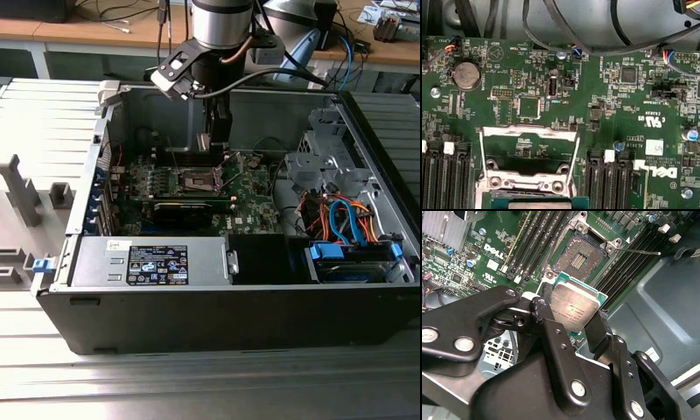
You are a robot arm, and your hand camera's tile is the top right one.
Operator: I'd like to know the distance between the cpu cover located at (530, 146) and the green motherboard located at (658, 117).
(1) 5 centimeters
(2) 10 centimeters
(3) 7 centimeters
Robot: (2)
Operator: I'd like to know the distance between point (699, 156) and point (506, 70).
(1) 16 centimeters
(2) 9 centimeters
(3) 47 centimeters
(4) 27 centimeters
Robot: (1)
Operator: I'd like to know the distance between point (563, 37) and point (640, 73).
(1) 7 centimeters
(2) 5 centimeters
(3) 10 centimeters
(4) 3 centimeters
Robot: (1)
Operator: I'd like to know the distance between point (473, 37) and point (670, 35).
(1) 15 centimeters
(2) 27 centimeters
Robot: (1)
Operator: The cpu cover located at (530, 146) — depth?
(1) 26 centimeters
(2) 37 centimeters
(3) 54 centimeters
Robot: (1)
